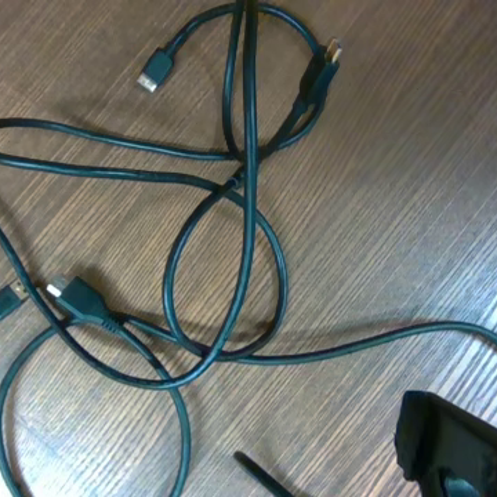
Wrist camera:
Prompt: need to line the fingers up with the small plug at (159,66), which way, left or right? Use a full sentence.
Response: To grasp the small plug at (159,66), the jaws have to slide left.

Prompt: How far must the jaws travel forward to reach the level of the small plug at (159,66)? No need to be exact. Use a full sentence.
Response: Along the gripper's pointing direction, the small plug at (159,66) lies ahead of the fingertips by 25 cm.

